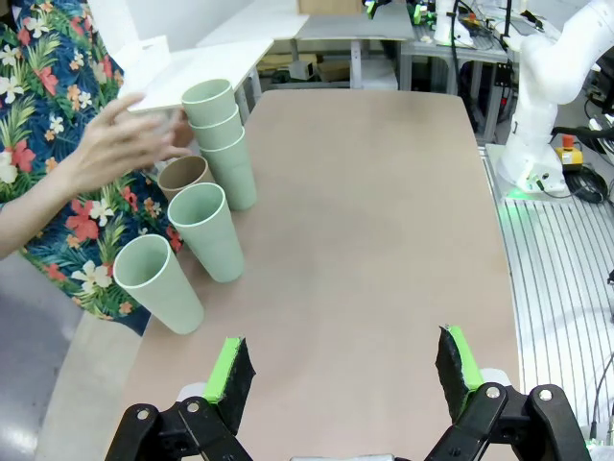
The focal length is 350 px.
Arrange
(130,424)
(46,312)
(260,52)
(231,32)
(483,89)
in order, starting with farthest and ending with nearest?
(483,89) → (231,32) → (46,312) → (260,52) → (130,424)

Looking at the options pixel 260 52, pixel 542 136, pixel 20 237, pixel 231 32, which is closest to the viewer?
pixel 20 237

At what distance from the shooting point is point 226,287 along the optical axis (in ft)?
1.910

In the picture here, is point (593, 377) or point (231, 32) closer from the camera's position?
point (593, 377)

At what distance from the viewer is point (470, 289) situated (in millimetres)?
525

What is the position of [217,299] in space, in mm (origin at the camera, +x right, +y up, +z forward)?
(-154, -104, 568)

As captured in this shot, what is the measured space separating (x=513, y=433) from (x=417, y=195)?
0.629 metres

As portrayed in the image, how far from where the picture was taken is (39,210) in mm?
369

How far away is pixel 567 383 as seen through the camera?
50.9 centimetres

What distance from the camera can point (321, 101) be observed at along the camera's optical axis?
37.62 inches

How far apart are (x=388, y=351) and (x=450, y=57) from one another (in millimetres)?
1794

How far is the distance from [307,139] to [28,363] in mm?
1997

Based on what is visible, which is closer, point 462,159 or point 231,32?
point 462,159

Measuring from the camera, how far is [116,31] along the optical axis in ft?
4.927

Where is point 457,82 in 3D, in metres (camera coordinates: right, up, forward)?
(0.880, 0.918, 1.794)

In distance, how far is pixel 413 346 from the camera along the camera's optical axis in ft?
1.569

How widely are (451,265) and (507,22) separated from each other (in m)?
1.962

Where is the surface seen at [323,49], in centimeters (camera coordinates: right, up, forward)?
(12.3, 152.7, 255.4)

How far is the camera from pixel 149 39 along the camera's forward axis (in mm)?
1520

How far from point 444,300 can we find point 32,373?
2.102m

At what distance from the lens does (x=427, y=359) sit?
1.517 feet

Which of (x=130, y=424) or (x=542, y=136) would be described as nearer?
(x=130, y=424)

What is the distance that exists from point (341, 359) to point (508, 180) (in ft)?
2.387
